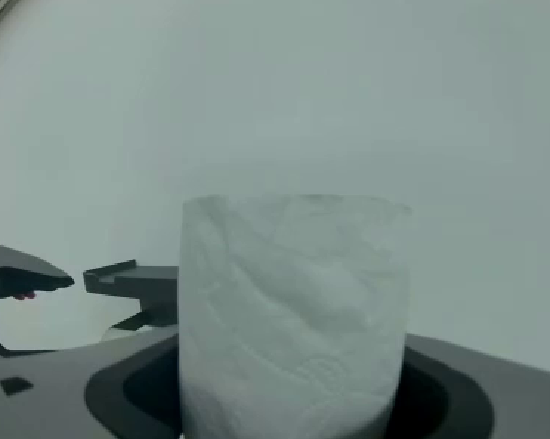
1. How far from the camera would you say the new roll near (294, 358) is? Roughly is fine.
6 centimetres
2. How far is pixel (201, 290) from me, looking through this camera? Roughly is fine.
7 centimetres
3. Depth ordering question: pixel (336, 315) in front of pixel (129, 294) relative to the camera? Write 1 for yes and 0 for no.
1
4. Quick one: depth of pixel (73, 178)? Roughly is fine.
29 centimetres
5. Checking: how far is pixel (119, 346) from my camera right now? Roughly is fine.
7 centimetres
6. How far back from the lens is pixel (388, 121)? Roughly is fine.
22 centimetres
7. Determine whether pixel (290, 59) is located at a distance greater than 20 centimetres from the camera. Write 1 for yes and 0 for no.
1
